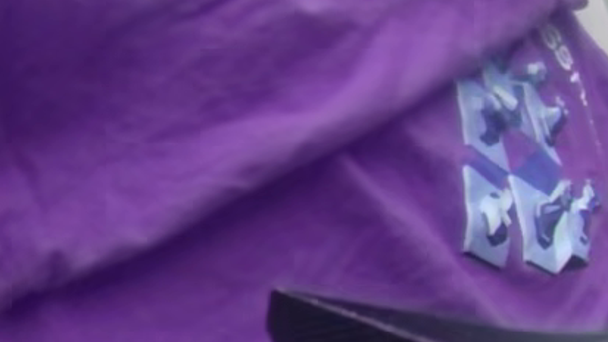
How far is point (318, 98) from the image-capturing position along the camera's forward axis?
22.5 centimetres

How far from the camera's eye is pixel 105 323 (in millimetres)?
151

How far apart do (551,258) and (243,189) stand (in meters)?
0.254

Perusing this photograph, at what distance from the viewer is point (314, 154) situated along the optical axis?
0.209 metres

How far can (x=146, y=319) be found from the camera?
160 millimetres

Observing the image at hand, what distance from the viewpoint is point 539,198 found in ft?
1.091

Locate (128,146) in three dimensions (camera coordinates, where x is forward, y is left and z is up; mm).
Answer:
(168, 60, 9)

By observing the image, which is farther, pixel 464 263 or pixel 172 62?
pixel 464 263

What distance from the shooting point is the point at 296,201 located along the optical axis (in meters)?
0.207

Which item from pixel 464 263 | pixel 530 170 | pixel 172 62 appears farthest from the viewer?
pixel 530 170

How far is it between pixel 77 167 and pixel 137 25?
5.5 centimetres

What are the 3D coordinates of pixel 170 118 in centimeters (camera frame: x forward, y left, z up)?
(18.1, 4.9, 1.9)

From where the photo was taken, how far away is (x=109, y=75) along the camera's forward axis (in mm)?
164

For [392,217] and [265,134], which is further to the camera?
[392,217]

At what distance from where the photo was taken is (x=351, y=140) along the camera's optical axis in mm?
229

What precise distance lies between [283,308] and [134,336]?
77mm

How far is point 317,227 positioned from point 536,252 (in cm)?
19.3

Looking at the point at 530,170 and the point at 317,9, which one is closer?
the point at 317,9

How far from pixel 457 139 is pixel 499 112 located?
2.57 inches

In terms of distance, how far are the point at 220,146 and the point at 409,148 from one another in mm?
109

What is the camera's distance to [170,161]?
0.576ft

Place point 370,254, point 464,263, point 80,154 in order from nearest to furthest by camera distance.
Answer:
point 80,154 < point 370,254 < point 464,263

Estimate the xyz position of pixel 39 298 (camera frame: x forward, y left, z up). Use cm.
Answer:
(14.1, 8.2, -4.1)
